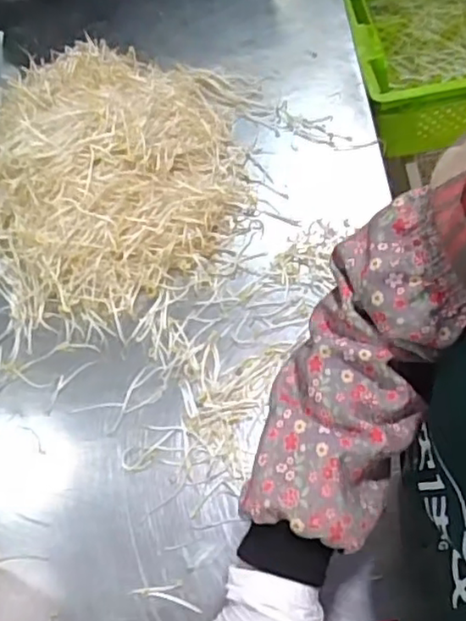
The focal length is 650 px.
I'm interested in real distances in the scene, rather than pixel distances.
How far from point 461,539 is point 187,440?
0.36m

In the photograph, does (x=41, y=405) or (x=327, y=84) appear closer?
(x=41, y=405)

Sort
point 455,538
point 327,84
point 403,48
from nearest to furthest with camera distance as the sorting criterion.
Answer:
point 455,538
point 327,84
point 403,48

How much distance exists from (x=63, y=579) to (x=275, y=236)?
432 millimetres

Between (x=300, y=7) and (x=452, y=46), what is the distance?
0.41 meters

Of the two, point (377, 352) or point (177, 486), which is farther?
point (177, 486)

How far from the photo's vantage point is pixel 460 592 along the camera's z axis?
39.5cm

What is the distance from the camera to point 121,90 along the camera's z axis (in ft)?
2.77

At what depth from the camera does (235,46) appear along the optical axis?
36.80 inches

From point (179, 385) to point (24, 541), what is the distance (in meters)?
0.21

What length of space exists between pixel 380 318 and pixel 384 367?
1.39 inches

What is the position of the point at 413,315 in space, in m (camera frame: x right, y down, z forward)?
(0.110, 0.003, 0.383)

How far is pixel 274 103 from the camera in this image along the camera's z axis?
88.3 cm

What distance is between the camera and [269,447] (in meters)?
0.41

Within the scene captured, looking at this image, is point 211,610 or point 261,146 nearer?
point 211,610

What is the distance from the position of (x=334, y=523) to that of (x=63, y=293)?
481 millimetres

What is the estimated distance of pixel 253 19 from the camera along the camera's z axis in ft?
3.16

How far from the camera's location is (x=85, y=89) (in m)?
0.84

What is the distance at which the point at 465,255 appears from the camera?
1.117 feet

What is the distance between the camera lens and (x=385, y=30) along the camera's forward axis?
1248 millimetres

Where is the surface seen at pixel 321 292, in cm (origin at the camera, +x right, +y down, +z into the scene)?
(10.4, -2.1, 74.3)

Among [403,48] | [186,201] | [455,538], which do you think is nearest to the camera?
[455,538]

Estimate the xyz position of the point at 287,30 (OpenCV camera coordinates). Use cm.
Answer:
(8.1, -39.8, 93.8)
